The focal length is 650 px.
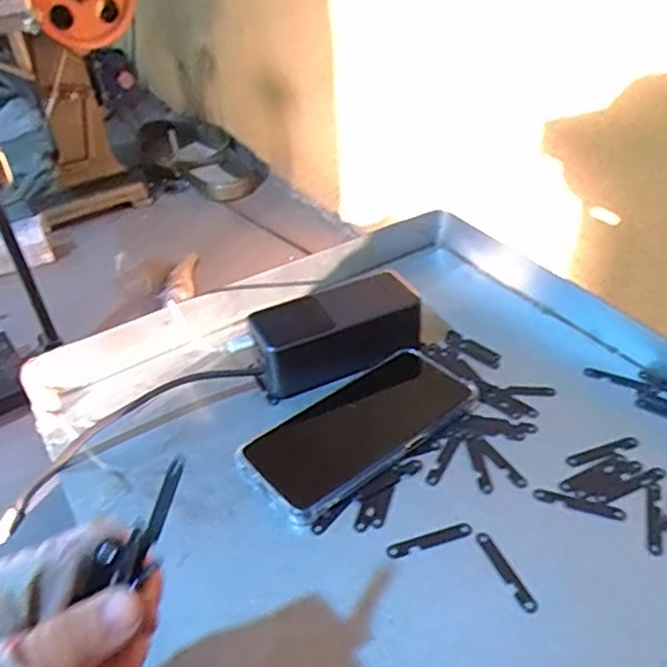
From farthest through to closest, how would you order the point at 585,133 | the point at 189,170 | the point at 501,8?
the point at 189,170 > the point at 501,8 > the point at 585,133

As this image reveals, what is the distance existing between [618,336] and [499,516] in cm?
20.1

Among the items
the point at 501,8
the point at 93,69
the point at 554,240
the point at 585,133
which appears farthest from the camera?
the point at 554,240

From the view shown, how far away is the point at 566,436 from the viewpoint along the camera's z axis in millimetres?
433

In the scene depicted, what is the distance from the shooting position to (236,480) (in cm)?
42.5

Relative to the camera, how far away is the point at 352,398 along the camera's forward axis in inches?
20.33

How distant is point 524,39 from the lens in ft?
6.533

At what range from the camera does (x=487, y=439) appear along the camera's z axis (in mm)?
435

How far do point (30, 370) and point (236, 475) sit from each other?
0.584ft

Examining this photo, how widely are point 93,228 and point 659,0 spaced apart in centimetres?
194.0

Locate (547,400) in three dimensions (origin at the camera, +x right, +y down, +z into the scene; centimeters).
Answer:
(15.4, 4.8, 46.4)

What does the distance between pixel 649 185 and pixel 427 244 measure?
0.823 metres

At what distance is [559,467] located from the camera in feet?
1.349

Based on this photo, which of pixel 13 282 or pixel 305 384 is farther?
pixel 13 282

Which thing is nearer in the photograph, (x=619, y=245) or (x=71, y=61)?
(x=619, y=245)

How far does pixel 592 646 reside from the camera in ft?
1.057

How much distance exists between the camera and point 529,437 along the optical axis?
436 millimetres

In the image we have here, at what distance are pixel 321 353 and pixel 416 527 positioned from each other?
15.1cm

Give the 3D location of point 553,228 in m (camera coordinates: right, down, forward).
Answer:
(0.792, -0.378, 2.323)

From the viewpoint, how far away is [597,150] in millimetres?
1300

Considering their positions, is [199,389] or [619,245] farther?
[619,245]

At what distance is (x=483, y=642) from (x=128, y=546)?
19.0cm

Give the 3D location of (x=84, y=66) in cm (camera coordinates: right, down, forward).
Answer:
(-81.4, -87.5, 211.3)
